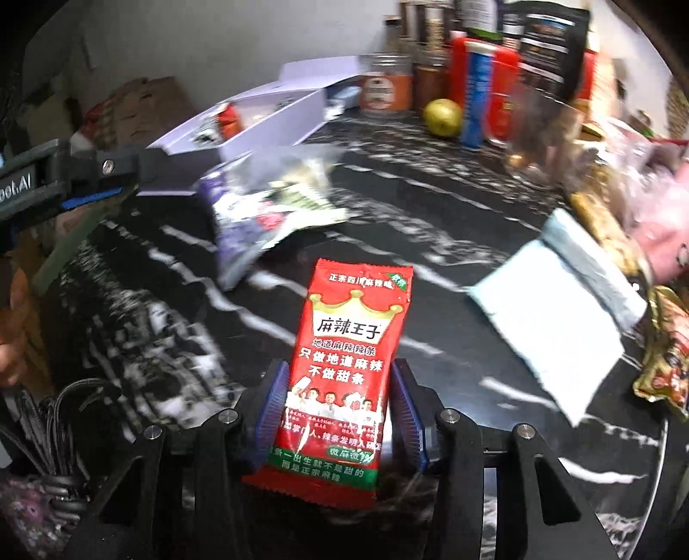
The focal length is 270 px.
range the spot at pixel x=181, y=226 to the red snack packet near x=345, y=365 - 22.0 centimeters.
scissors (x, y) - Not in frame.
